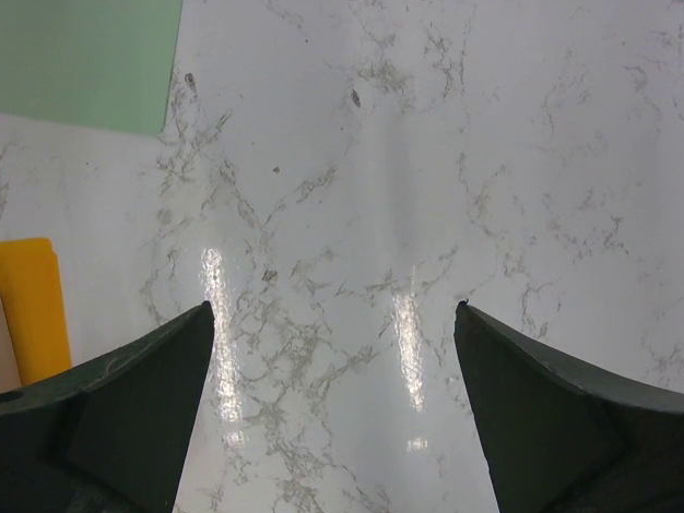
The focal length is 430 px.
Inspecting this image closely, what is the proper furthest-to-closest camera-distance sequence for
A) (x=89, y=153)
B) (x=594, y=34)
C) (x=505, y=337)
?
(x=89, y=153), (x=594, y=34), (x=505, y=337)

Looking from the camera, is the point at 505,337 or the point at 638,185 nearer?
the point at 505,337

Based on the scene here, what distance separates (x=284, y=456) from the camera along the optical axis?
0.345 meters

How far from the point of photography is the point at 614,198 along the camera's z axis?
1.040 feet

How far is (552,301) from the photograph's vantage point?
12.80 inches

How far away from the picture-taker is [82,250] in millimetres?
341

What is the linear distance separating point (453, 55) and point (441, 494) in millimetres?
342

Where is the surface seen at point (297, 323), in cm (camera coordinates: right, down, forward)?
(-3.5, 5.3, 33.6)

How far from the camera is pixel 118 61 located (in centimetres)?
32.7

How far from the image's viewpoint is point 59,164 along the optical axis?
1.103 ft

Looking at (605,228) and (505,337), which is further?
(605,228)

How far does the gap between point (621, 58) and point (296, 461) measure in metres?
0.394

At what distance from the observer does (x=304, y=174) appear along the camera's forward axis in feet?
1.073

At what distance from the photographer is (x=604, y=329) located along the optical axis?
0.325 metres

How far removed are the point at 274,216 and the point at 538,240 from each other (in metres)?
0.201

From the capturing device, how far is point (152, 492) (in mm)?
101

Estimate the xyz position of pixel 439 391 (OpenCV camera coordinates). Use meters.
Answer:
(0.077, 0.106, 0.335)

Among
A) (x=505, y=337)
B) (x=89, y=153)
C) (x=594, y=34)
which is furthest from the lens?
(x=89, y=153)

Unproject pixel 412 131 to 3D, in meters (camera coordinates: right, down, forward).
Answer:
(0.053, -0.094, 0.321)

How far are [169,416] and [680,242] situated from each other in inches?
14.38

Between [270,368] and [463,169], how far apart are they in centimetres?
21.5

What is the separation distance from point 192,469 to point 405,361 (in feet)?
0.650
